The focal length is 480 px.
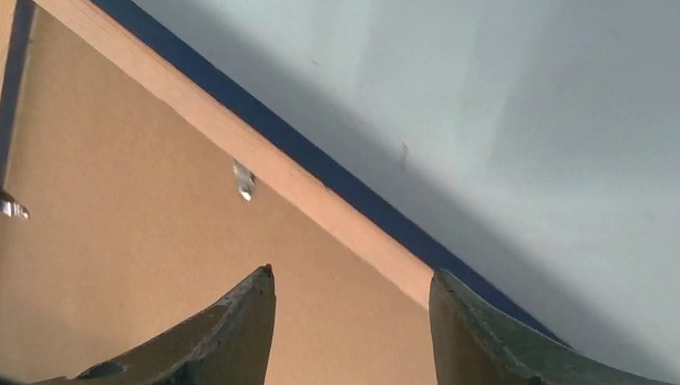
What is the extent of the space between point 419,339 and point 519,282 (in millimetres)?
48

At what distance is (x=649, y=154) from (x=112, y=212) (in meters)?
0.225

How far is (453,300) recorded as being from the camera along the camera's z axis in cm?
11.2

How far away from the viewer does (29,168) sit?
246 mm

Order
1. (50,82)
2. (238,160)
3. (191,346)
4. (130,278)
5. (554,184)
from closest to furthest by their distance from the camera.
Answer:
(191,346) < (554,184) < (238,160) < (50,82) < (130,278)

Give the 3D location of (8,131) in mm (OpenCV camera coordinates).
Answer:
(-160, -29, 236)

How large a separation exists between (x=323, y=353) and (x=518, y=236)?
0.342ft

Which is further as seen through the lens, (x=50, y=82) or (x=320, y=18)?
(x=50, y=82)

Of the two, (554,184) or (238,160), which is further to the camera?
(238,160)

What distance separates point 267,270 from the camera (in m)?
0.144

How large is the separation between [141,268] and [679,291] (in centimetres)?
23.1

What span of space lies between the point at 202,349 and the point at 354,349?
135 millimetres

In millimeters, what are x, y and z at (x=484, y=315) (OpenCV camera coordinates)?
(31, 26, 99)

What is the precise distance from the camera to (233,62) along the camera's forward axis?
18.2 cm

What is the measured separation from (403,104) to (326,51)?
0.106ft

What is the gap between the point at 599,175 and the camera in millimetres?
148

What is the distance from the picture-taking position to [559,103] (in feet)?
0.478

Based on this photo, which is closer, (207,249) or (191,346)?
(191,346)

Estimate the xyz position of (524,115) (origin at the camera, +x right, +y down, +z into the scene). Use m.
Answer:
(0.059, -0.024, 0.151)

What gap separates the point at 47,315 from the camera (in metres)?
0.288

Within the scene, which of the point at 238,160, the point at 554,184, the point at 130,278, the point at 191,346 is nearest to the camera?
the point at 191,346

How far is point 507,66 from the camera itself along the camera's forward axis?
148mm

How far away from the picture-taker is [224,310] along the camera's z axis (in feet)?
0.341
